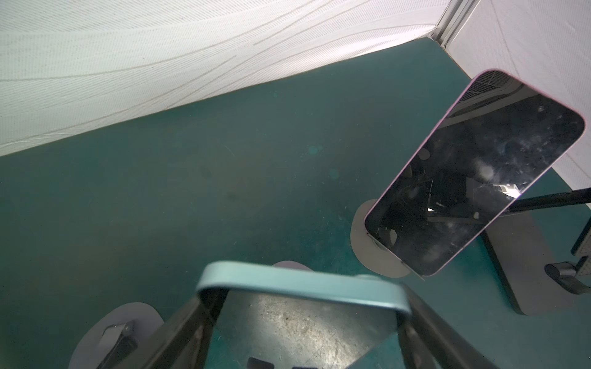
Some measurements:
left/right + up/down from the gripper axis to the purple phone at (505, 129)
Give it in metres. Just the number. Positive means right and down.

(0.138, -0.051)

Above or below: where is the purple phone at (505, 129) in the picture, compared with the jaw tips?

above

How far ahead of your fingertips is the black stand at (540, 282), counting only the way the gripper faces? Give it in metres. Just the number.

0.092

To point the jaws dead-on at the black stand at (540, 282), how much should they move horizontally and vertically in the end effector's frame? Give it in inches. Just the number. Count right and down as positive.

(10.3, 4.5)

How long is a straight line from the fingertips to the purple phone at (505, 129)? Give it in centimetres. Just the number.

16.6

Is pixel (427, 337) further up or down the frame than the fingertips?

down

